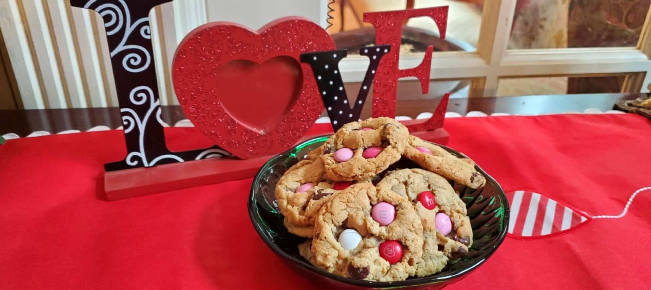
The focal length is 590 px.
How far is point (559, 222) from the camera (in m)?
0.55
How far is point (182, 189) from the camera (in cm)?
59.2
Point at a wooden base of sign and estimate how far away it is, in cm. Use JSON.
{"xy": [200, 172], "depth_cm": 59.7}
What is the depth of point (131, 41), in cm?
54.0
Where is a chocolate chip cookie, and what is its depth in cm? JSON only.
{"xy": [366, 236], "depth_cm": 44.0}
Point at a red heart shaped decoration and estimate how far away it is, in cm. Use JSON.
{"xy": [250, 84], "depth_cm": 59.3}
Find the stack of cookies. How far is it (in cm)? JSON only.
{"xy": [379, 204], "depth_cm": 44.9}
